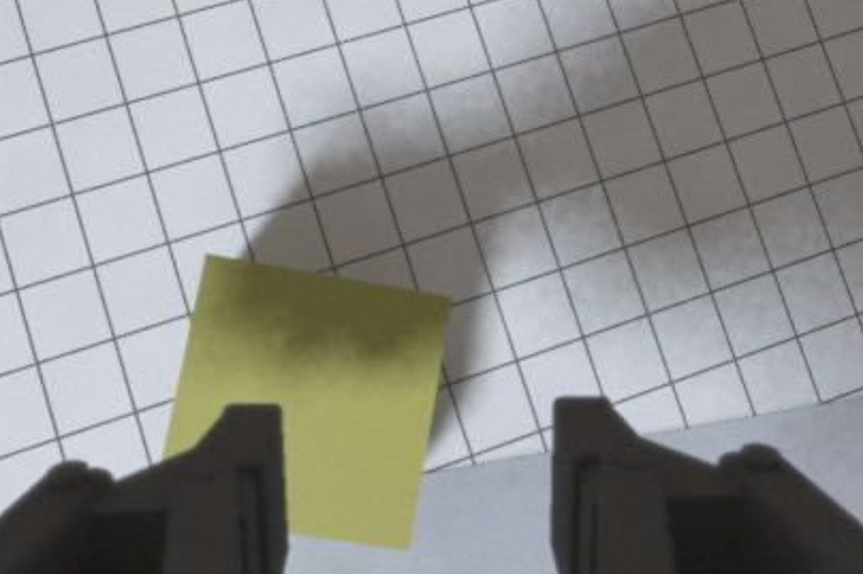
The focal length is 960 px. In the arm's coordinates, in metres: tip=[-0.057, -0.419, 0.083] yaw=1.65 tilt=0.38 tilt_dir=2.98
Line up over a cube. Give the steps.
Cube: at (325, 385)
Where the gripper would land: (394, 433)
Error right in the picture ≈ -0.012 m
Error up in the picture ≈ 0.009 m
Picture right, in the arm's axes = (cos(yaw), sin(yaw)) = (cos(1.65), sin(1.65)) = (-0.079, 0.997)
Picture up, in the arm's axes = (-sin(yaw), cos(yaw)) = (-0.997, -0.079)
Move = error right × picture right + error up × picture up = -0.012 × (-0.079, 0.997) + 0.009 × (-0.997, -0.079) = (-0.008, -0.013) m
Goal = tip + move = (-0.057, -0.419) + (-0.008, -0.013) = (-0.065, -0.432) m
Distance to move = √((-0.008)² + (-0.013)²) = 0.015 m
Lined up before moving (within 0.02 m)? 0.015 < 0.02, so yes
